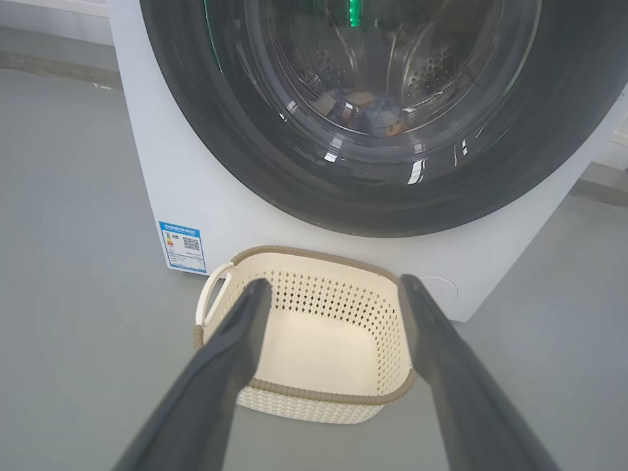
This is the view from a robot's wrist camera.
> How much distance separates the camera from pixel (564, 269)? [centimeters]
76.3 cm or so.
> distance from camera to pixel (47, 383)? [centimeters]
Somewhere near 44.9 cm.
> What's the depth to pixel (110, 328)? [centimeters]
Pixel (110, 328) sits about 51.8 cm away.
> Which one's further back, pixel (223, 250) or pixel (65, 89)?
Pixel (65, 89) is farther.
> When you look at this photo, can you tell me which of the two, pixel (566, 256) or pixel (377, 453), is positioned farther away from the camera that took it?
Pixel (566, 256), by depth.
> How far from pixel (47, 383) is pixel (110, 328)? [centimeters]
They're about 9.9 cm apart.
